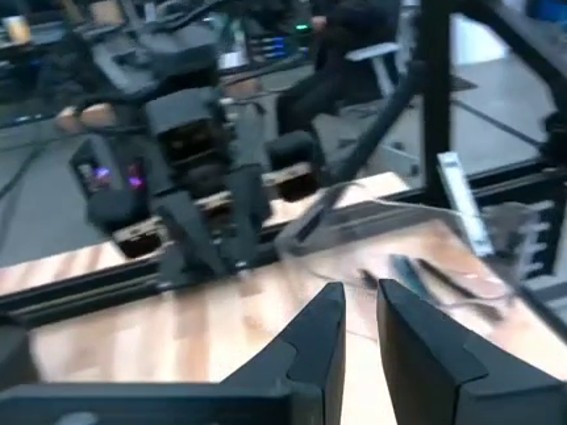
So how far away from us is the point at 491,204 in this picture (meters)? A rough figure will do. around 0.63 meters
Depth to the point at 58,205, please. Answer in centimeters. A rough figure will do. around 296 centimeters
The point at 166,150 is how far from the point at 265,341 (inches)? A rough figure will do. around 10 inches
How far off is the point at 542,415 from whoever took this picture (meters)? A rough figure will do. around 0.04 meters
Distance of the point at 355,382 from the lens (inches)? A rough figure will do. around 16 inches
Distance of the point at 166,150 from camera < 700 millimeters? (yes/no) yes
